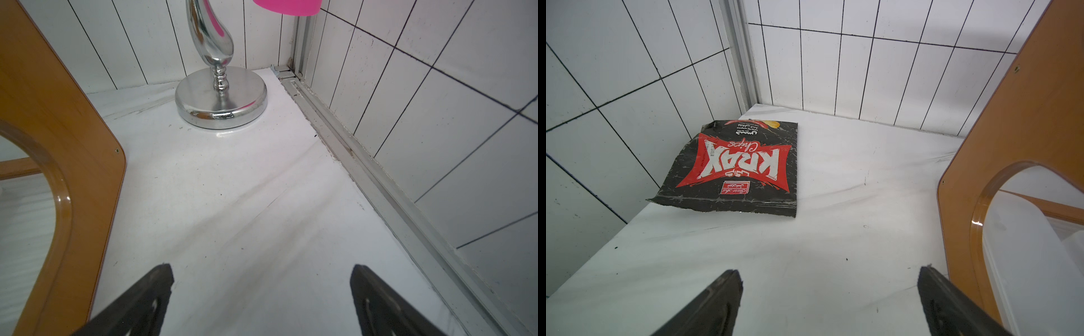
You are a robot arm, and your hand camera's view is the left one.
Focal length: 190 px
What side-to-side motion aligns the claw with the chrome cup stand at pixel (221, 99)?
left: 6.8 centimeters
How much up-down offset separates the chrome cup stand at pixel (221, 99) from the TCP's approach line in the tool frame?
up: 4.6 centimeters
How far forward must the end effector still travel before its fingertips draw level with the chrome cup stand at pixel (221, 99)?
approximately 24.1 centimeters
